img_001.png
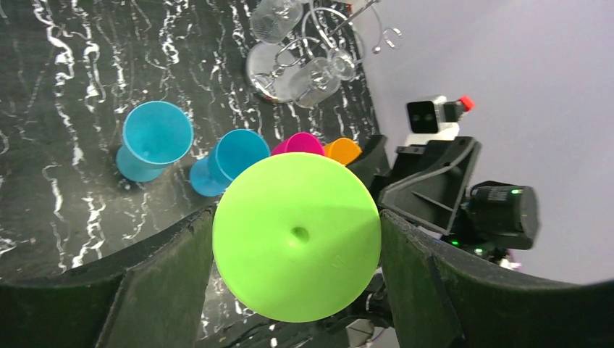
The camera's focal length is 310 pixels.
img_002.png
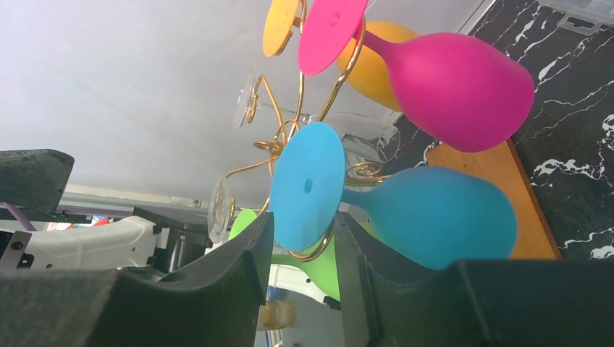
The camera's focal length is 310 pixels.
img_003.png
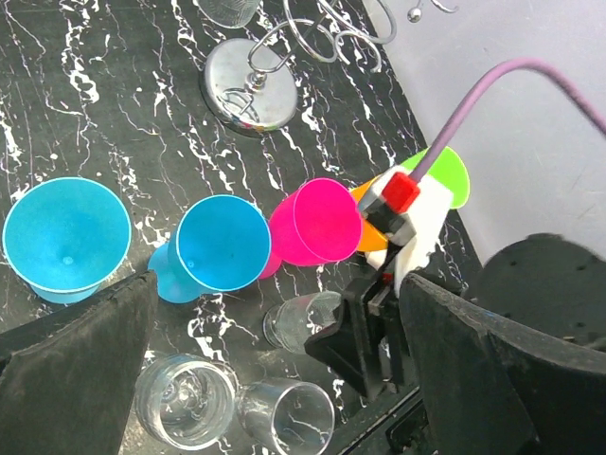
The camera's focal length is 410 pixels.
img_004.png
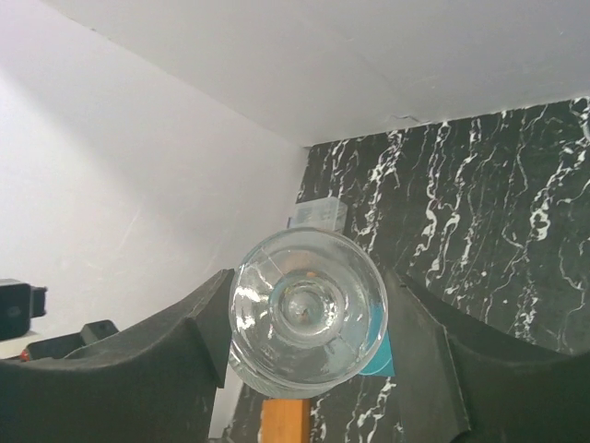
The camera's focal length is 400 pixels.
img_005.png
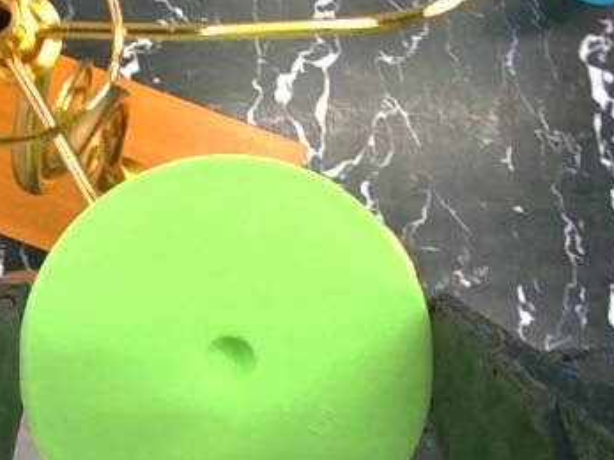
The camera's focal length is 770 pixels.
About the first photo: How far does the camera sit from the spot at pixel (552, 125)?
~0.608 metres
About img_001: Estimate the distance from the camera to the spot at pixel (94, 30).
~0.521 metres
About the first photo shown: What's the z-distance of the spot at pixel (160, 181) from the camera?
~0.542 metres
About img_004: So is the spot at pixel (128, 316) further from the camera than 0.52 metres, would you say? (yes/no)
yes
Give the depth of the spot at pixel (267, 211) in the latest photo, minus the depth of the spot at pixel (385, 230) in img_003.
-0.122 metres
